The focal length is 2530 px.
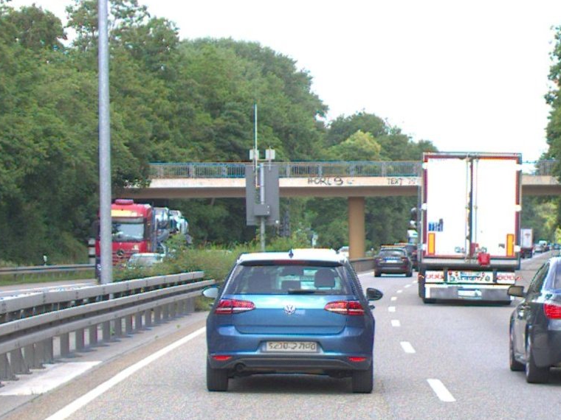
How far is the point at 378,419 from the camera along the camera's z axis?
72.4 feet

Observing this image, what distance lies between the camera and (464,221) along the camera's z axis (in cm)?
6504

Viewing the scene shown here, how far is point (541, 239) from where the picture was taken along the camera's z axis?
64.6 metres

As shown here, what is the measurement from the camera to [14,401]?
80.9 feet

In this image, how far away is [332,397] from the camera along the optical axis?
24.9m

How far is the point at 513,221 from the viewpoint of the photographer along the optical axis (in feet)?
213
